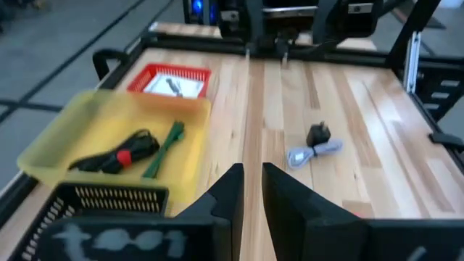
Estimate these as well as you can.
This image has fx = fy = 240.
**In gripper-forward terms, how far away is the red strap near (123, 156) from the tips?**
24.9 cm more.

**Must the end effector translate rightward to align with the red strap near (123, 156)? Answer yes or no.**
no

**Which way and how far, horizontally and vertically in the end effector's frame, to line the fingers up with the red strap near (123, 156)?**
Shift 19.0 cm left and 11.1 cm down.

